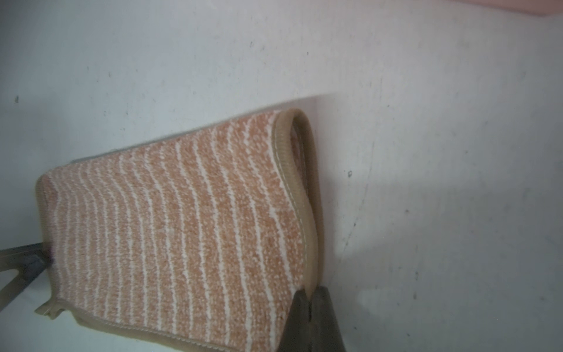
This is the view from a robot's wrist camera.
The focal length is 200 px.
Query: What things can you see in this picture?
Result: A folded striped cloth on a pale speckled surface, dark gripper tips at two spots, and part of a pinkish object at the top right edge.
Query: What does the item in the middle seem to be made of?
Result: It seems to be made of a soft, fuzzy fabric, a bit like terry towelling.
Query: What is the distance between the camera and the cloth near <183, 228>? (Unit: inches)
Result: 4.5
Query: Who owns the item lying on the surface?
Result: Can't tell from the photo.
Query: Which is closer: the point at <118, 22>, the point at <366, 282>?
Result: point at <366, 282>
